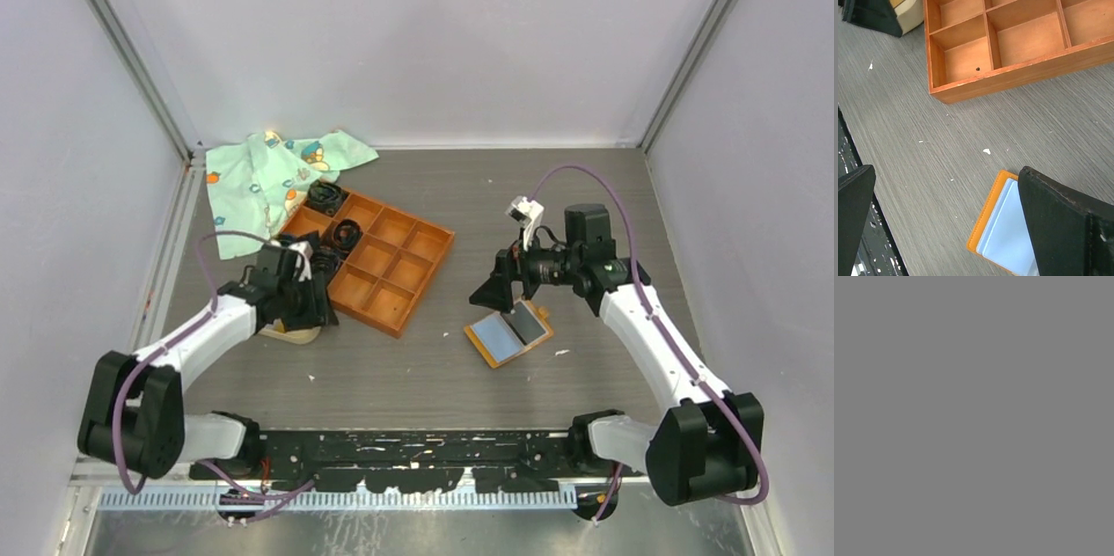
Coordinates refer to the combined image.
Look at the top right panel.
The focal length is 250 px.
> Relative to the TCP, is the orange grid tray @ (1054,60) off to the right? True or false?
true
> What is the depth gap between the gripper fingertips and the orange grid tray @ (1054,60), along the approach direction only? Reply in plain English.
157 mm or so.
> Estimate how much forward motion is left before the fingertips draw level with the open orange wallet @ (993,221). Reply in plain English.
31 mm more.
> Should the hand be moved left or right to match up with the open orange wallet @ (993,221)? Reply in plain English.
Right, judging by the image.
